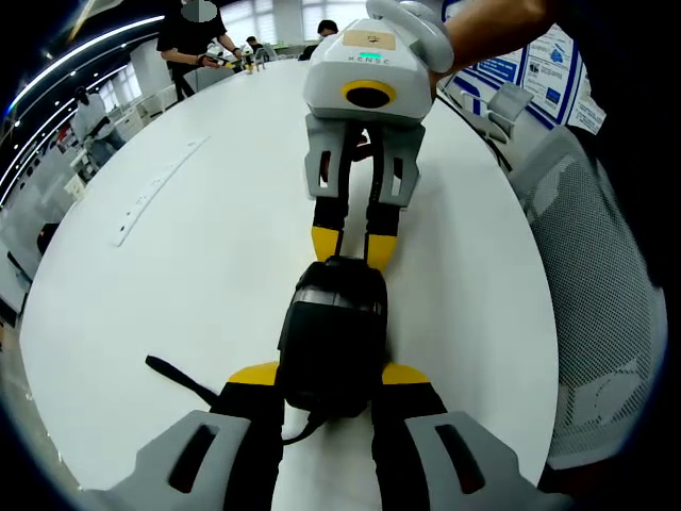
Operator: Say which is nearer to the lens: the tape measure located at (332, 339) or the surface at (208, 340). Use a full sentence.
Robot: Depth-wise, of the tape measure located at (332, 339) and the surface at (208, 340), the nearer is the tape measure located at (332, 339).
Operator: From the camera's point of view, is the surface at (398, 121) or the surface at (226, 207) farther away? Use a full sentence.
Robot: For the surface at (226, 207) versus the surface at (398, 121), the deeper object is the surface at (226, 207).
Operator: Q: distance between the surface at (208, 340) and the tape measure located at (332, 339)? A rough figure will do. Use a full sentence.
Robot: Measured in 3D, the distance from the surface at (208, 340) to the tape measure located at (332, 339) is 15 cm.
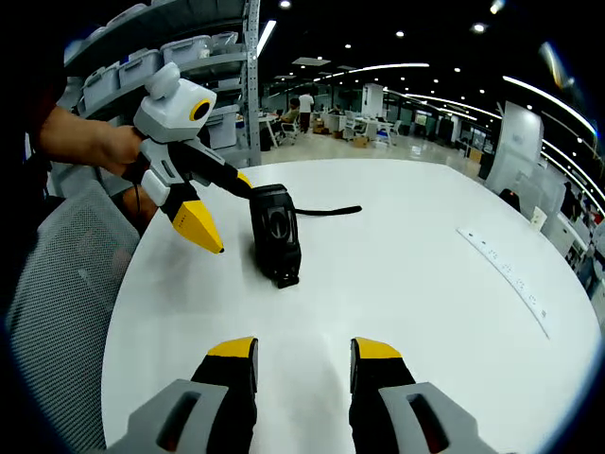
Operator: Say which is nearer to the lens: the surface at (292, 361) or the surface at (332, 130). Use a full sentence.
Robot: Depth-wise, of the surface at (292, 361) and the surface at (332, 130), the nearer is the surface at (292, 361).
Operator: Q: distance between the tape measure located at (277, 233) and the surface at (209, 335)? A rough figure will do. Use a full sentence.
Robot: Measured in 3D, the distance from the tape measure located at (277, 233) to the surface at (209, 335) is 12 cm.
